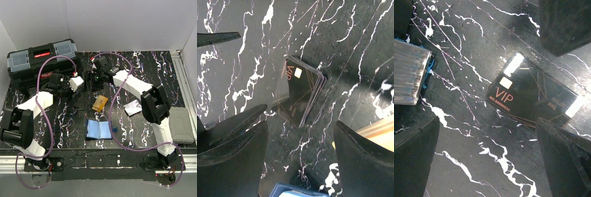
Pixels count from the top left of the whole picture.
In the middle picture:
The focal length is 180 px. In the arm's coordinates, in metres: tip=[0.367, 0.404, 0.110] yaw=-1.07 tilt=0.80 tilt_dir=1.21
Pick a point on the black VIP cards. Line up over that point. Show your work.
Black VIP cards: pixel (300, 92)
Where the gripper would land: (339, 98)
Offset right in the image ≈ -0.047 m
Offset up in the image ≈ 0.003 m
Image right, in the arm's axes = (cos(yaw), sin(yaw)) = (cos(-1.07), sin(-1.07)) = (0.480, -0.877)
Image up, in the arm's axes = (-sin(yaw), cos(yaw)) = (0.877, 0.480)
Move = offset right · image right + offset up · image up = -0.047 · (0.480, -0.877) + 0.003 · (0.877, 0.480) = (-0.020, 0.043) m
New position = tip + move = (0.367, 0.404) + (-0.020, 0.043) = (0.347, 0.447) m
Length of the move = √((-0.020)² + 0.043²) = 0.047 m
Already lined up (within 0.02 m)? 0.047 ≥ 0.02, so no
